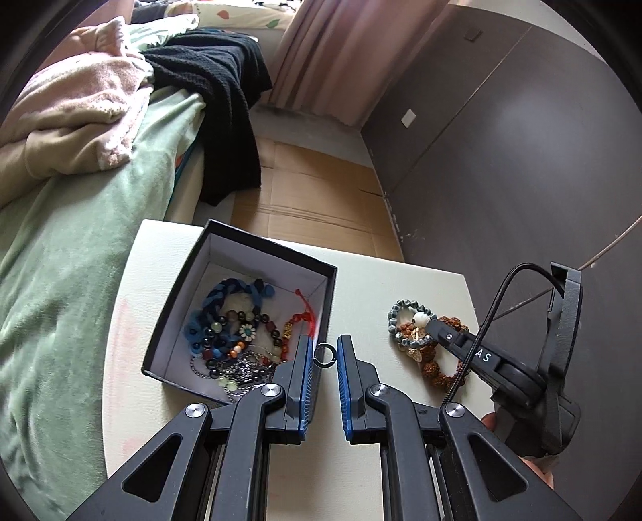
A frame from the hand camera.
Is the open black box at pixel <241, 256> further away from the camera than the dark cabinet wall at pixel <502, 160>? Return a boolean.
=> False
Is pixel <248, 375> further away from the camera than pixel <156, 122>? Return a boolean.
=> False
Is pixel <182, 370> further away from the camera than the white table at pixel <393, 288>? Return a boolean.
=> False
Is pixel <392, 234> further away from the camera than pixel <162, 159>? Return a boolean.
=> True
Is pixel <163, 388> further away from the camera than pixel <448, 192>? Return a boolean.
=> False
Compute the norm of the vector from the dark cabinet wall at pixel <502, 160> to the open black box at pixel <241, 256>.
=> Around 0.803m.
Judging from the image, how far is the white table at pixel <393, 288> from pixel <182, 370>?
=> Around 0.231m.
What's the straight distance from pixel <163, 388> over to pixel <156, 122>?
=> Around 0.366m.
